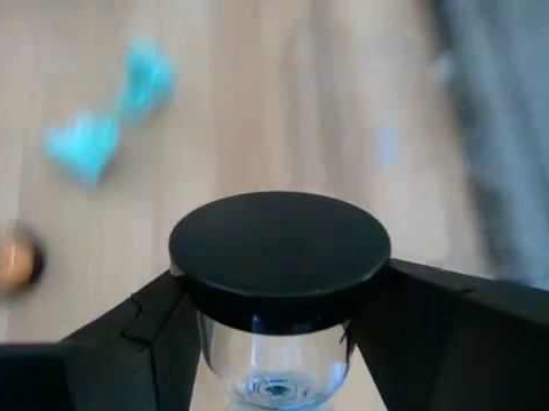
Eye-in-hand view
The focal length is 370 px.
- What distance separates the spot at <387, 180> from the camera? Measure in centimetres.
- 35.0cm
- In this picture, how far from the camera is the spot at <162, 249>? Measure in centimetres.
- 27.0cm
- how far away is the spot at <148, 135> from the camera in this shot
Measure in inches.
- 11.5in
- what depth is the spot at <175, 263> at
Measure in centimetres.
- 7.6cm
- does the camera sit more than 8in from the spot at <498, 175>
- yes
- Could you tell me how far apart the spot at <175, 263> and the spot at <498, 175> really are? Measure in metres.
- 0.392m
